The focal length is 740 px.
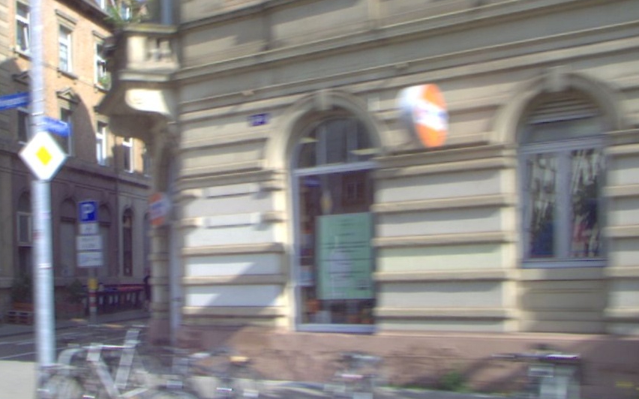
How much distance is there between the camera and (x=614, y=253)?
917cm

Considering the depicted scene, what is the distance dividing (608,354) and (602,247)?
1424 millimetres

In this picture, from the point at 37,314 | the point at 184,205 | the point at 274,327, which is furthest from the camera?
the point at 37,314

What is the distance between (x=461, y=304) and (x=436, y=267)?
56 centimetres

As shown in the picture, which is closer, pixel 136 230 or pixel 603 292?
pixel 603 292

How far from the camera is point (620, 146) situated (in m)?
9.07

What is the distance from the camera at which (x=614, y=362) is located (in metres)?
8.80

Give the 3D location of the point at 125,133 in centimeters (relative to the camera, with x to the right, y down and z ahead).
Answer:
(-355, -119, 1329)

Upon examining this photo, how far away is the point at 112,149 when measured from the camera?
34.2 meters

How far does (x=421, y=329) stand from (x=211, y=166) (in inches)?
156

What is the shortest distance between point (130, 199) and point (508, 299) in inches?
1117

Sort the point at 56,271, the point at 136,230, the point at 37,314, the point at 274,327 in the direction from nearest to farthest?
the point at 274,327
the point at 37,314
the point at 56,271
the point at 136,230

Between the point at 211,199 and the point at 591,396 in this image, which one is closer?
the point at 591,396

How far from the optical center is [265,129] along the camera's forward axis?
1095cm

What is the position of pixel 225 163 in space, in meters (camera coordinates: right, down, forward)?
(-1.44, -0.53, 11.20)

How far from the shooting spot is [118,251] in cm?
3391

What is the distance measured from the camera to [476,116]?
9758mm

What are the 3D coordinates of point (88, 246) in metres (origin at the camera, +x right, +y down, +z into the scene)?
(-4.83, 0.91, 14.91)

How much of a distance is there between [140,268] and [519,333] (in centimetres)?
2909

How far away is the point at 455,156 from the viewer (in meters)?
9.80

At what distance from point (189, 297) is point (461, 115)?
471cm

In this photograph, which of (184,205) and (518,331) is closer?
(518,331)

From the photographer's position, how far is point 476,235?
9.58m
